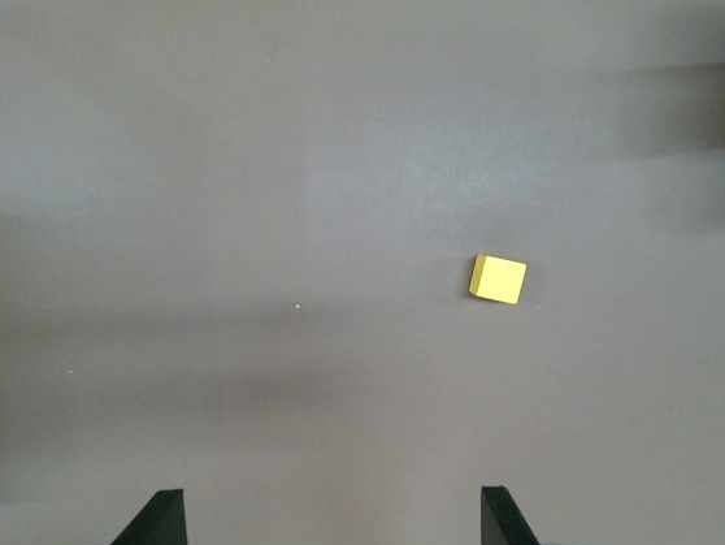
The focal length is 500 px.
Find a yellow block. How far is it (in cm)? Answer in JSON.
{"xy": [498, 279], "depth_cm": 60.1}
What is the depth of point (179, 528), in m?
0.152
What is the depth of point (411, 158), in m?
0.621
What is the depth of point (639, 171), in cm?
62.3
